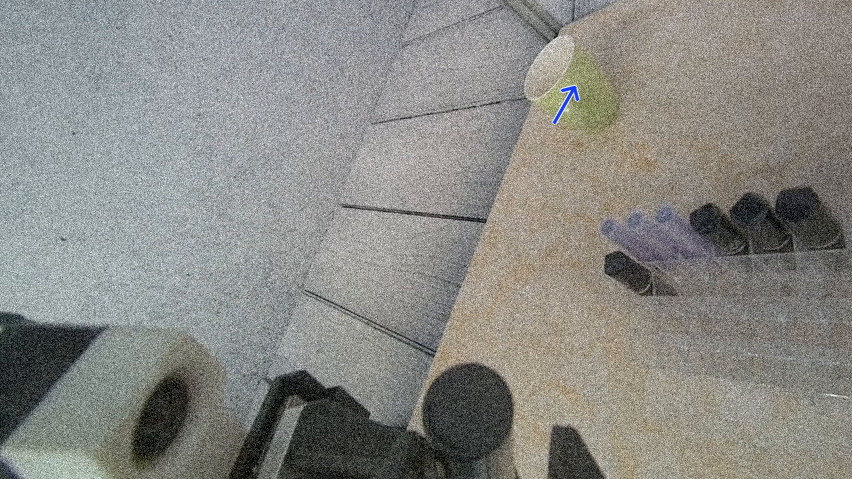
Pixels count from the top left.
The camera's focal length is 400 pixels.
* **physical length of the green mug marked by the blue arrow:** 122 millimetres.
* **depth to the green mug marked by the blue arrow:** 448 millimetres.
